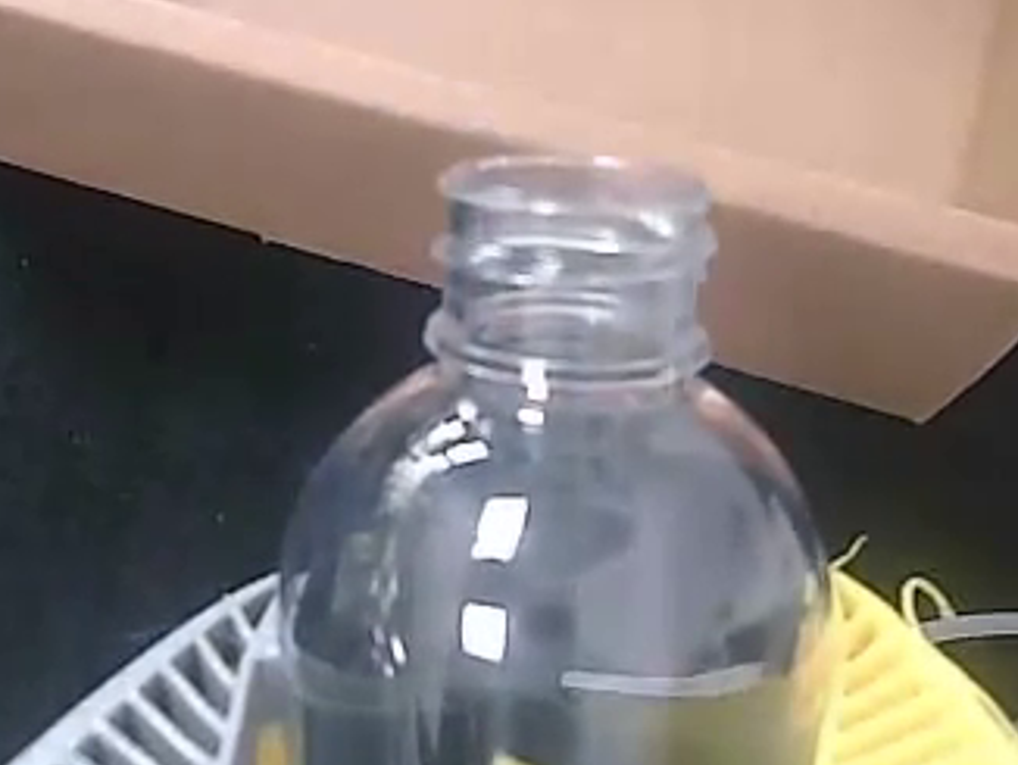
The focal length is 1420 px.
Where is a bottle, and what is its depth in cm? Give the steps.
Location: (554, 557)
Edges: (288, 669), (810, 669)
Apparent size = 810 - 288 = 522 px
True size: about 3.9 cm
Depth = focal length * true size / apparent size = 1420 * 3.9 / 522 = 10.6 cm
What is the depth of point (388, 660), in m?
0.101
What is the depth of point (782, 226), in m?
0.166
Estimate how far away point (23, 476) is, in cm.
21.4
